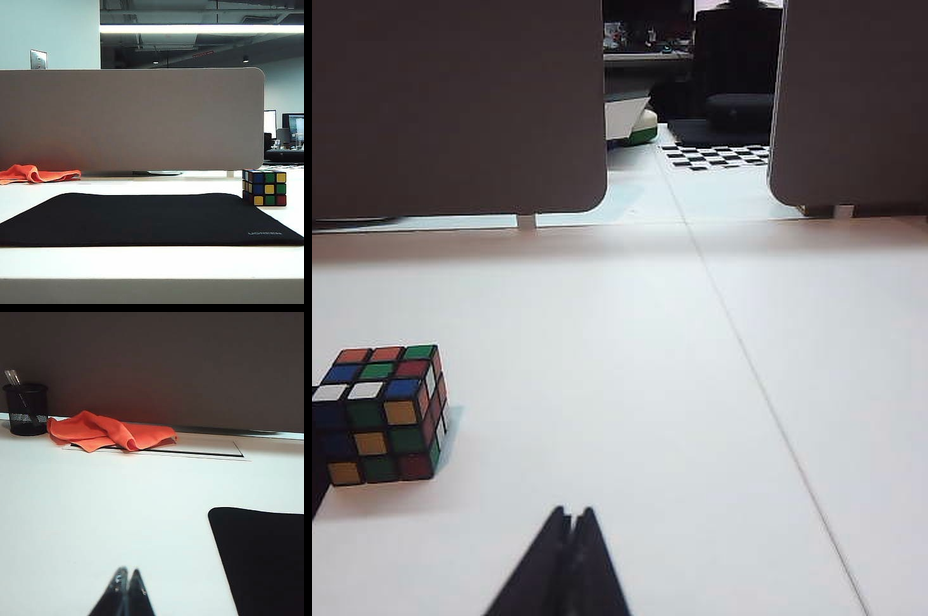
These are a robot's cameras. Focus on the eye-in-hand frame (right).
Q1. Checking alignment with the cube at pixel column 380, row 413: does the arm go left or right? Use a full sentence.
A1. Relative to the gripper, the cube at pixel column 380, row 413 is on the left.

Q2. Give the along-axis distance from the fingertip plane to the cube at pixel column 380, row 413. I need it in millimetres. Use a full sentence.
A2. Counting only the direction the gripper points, the cube at pixel column 380, row 413 is ahead of the jaw tips by 173 millimeters.

